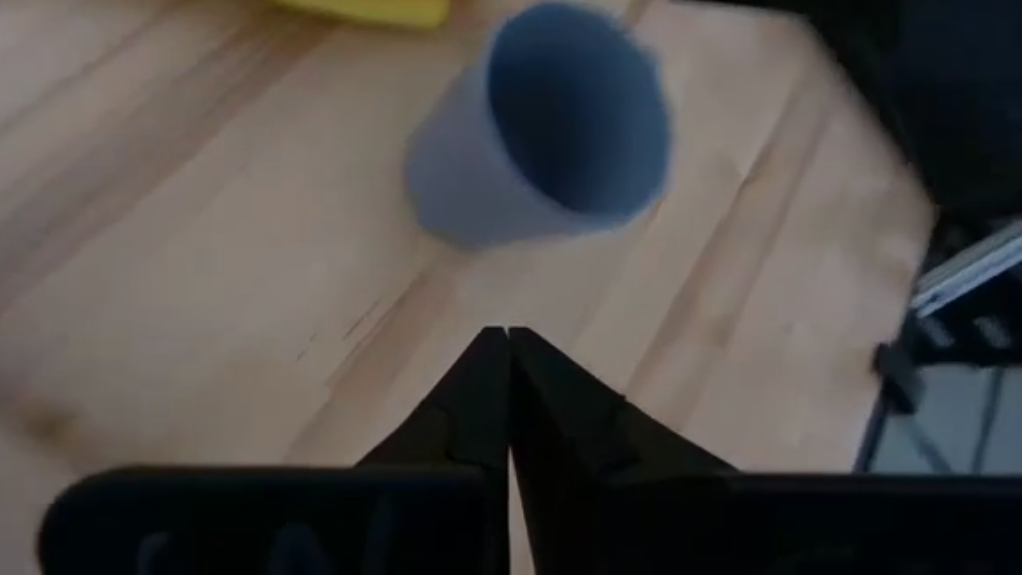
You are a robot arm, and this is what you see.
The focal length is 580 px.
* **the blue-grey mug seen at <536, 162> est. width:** 11.3 cm
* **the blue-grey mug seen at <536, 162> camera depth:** 29.8 cm
